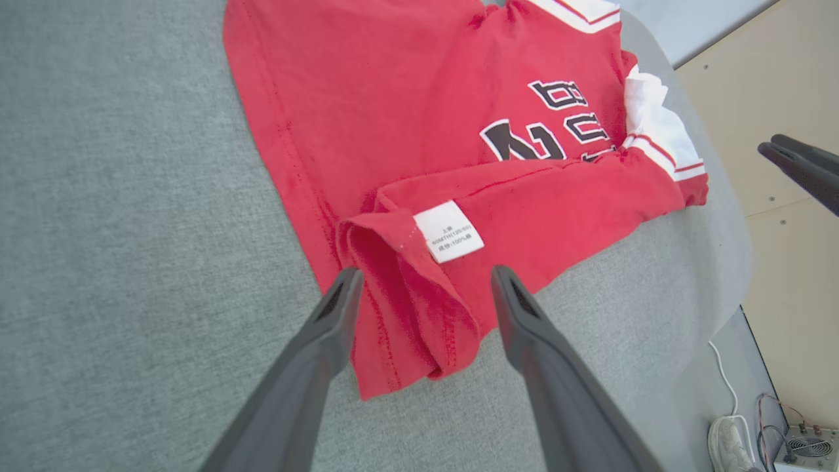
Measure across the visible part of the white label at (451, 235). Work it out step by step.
Physical size ≈ 2.7 cm
Edge pixels: (436, 206), (461, 255)
Size in the image = √((461 - 436)² + (255 - 206)²) = 55 px
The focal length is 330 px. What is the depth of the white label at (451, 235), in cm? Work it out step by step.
Distance from the camera = focal length × physical size / size in the image = 330 × 2.7 / 55 = 16.2 cm
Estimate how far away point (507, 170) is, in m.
0.188
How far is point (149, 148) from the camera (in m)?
0.130
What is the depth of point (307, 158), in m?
0.156
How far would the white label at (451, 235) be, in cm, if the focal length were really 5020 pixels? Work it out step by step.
Distance from the camera = focal length × physical size / size in the image = 5020 × 2.7 / 55 = 246.4 cm
